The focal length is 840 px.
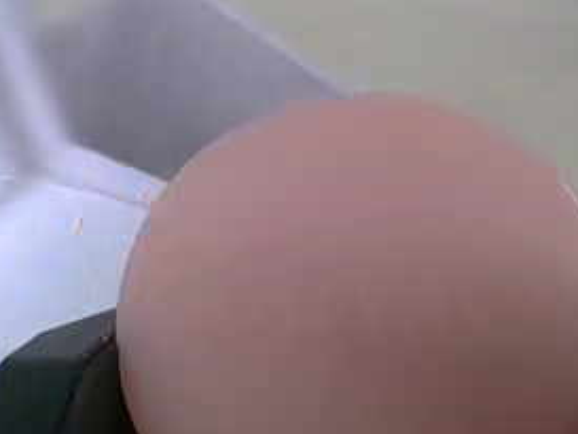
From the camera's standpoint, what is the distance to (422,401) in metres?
0.082

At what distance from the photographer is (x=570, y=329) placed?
0.085 meters

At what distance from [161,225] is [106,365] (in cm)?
1.7

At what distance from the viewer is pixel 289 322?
0.085 metres

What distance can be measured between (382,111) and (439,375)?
3.2 centimetres

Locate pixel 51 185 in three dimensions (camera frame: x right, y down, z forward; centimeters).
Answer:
(-8.4, -1.1, 29.7)

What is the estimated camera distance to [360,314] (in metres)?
0.085

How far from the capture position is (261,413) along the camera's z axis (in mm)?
83

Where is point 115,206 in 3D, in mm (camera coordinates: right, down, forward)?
(-59, -4, 282)

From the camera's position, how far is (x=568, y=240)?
8.9 centimetres

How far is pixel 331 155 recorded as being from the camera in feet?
0.309

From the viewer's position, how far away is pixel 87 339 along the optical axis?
0.087m

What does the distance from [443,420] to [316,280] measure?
19 mm

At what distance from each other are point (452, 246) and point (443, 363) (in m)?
0.012

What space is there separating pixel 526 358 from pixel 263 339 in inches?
1.04

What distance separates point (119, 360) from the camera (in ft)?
0.297

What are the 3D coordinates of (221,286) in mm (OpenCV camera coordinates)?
(-7, 7, 88)
